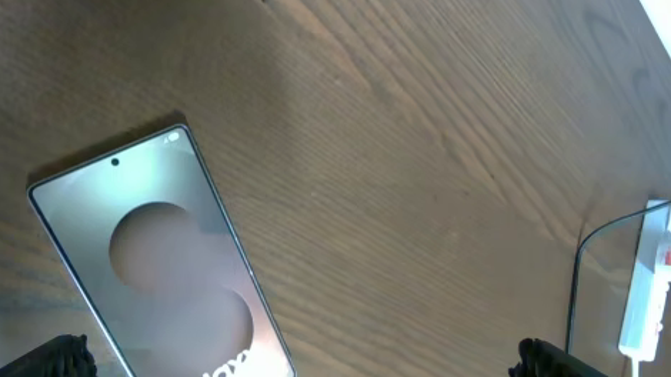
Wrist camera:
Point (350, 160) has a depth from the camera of 31 cm.
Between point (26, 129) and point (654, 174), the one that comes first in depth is point (26, 129).
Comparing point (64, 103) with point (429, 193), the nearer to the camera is point (64, 103).
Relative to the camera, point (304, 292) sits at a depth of 29 cm.
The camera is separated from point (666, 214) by 61 cm.
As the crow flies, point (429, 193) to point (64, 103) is 25 cm.
